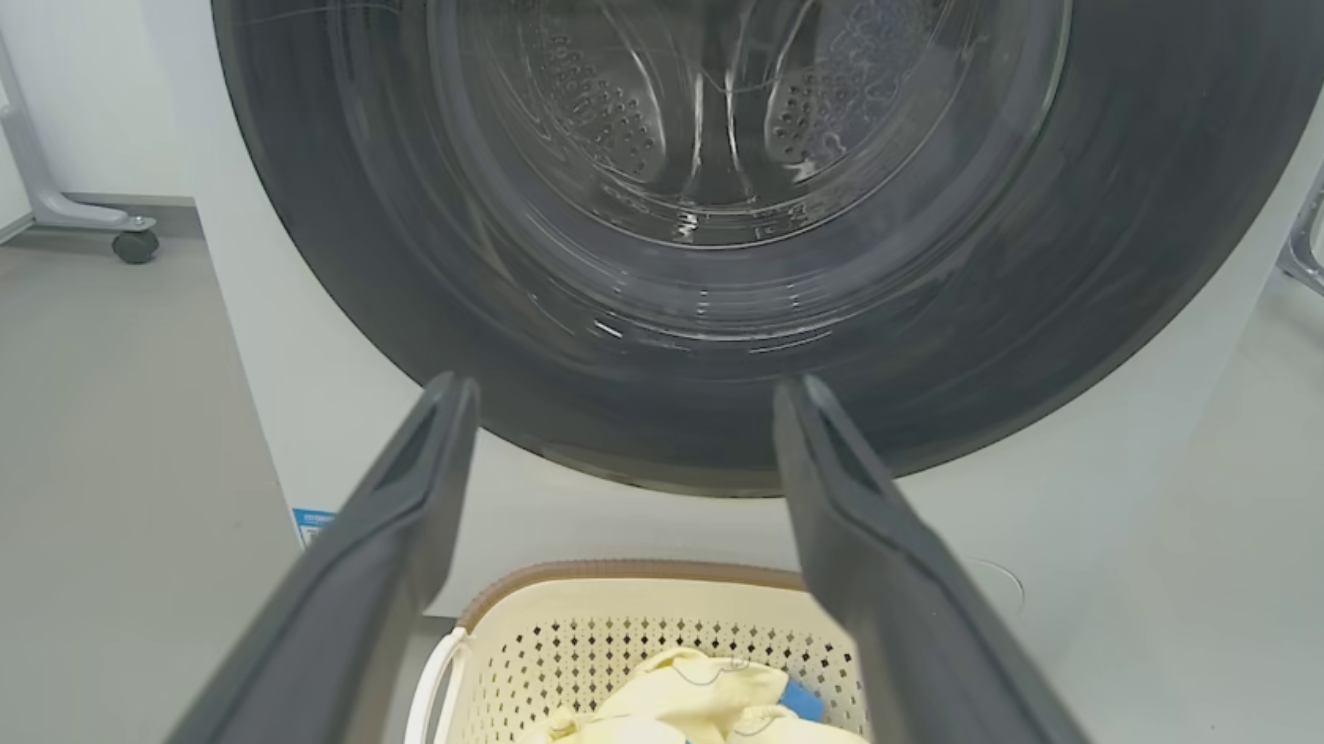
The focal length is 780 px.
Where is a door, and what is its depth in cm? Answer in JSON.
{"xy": [1192, 49], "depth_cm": 31.9}
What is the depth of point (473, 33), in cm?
38.8
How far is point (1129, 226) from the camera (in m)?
0.36
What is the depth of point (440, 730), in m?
0.43
